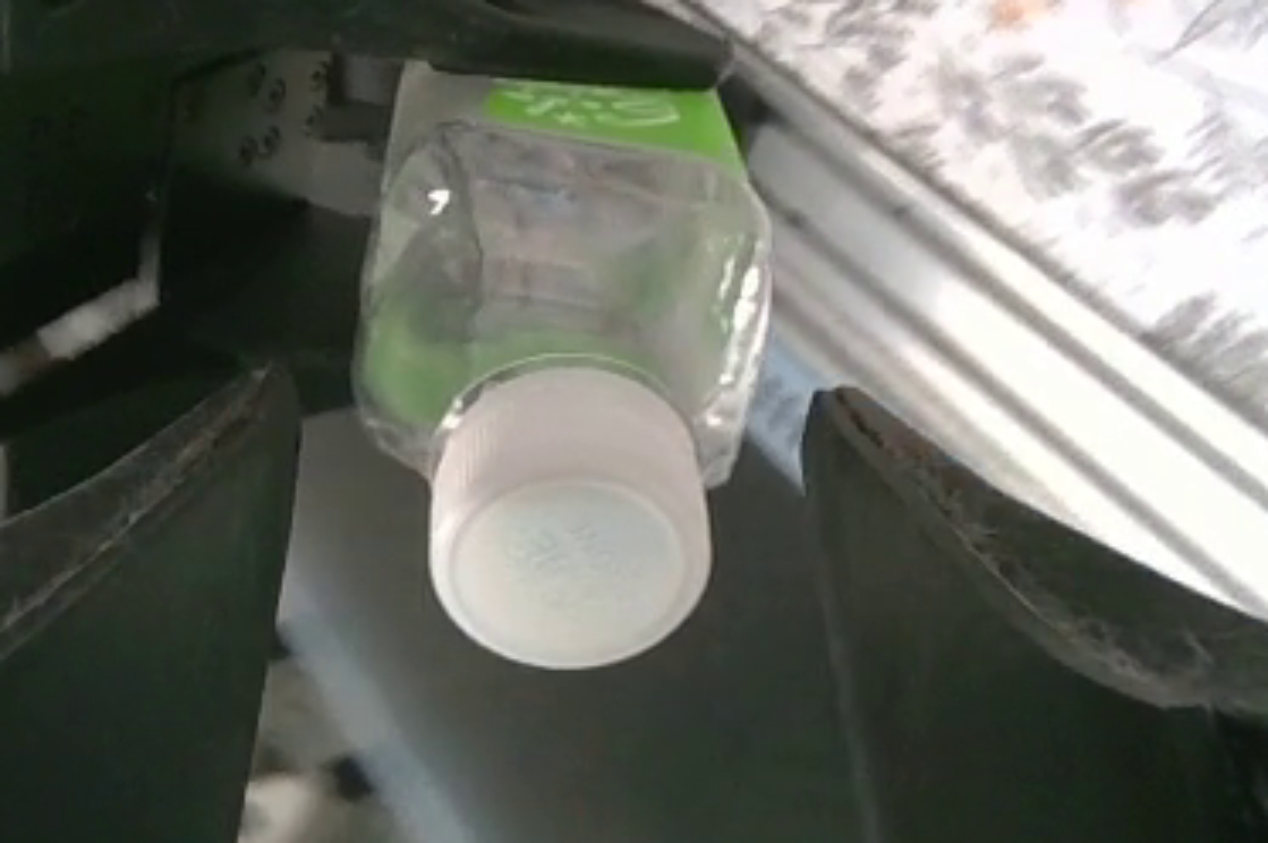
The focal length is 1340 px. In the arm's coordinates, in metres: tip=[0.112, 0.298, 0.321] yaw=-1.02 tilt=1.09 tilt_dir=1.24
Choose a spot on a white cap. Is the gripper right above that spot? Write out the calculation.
White cap: at (569, 501)
Going straight down, the gripper lands at: (548, 404)
Error right in the picture: about 0.006 m
Error up in the picture: about -0.009 m
Picture right, in the arm's axes = (cos(yaw), sin(yaw)) = (cos(-1.02), sin(-1.02)) = (0.523, -0.852)
Picture up, in the arm's axes = (-sin(yaw), cos(yaw)) = (0.852, 0.523)
Move = error right * picture right + error up * picture up = 0.006 * (0.523, -0.852) + (-0.009) * (0.852, 0.523) = (-0.005, -0.010) m
New position = tip + move = (0.112, 0.298) + (-0.005, -0.010) = (0.107, 0.288) m
Distance to move = sqrt((-0.005)^2 + (-0.010)^2) = 0.011 m
Lined up (within 0.02 m)? 0.011 < 0.02, so yes
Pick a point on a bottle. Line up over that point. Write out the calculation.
Bottle: at (569, 253)
Going straight down, the gripper lands at: (548, 404)
Error right in the picture: about -0.017 m
Error up in the picture: about 0.014 m
Picture right, in the arm's axes = (cos(yaw), sin(yaw)) = (cos(-1.02), sin(-1.02)) = (0.523, -0.852)
Picture up, in the arm's axes = (-sin(yaw), cos(yaw)) = (0.852, 0.523)
Move = error right * picture right + error up * picture up = -0.017 * (0.523, -0.852) + 0.014 * (0.852, 0.523) = (0.003, 0.022) m
New position = tip + move = (0.112, 0.298) + (0.003, 0.022) = (0.115, 0.320) m
Distance to move = sqrt(0.003^2 + 0.022^2) = 0.022 m
Already lined up (within 0.02 m)? 0.022 >= 0.02, so no
